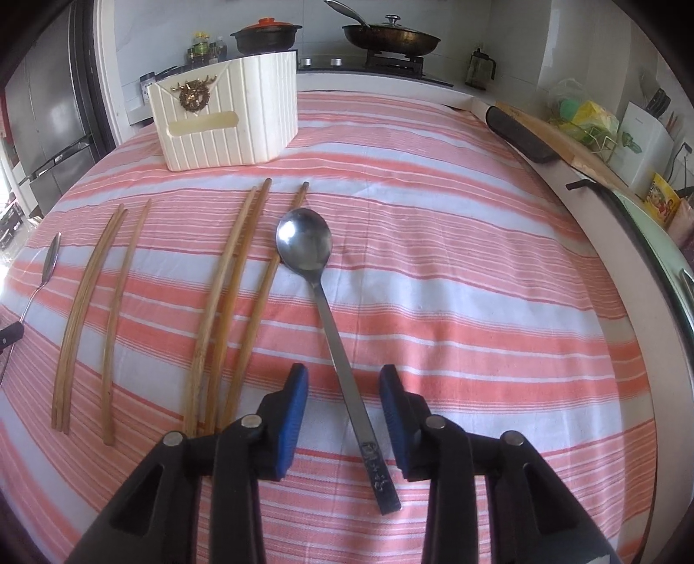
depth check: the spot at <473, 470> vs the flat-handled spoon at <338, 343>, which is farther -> The flat-handled spoon at <338, 343>
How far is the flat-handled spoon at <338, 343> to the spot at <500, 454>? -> 9.4 cm
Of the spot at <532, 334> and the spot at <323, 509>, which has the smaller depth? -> The spot at <323, 509>
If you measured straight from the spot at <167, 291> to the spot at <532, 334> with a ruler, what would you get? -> 24.2 cm
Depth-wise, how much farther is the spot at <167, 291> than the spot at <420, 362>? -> 2.2 cm
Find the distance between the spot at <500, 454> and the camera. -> 6.0 cm
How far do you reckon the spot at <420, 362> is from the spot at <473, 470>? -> 7.7 cm
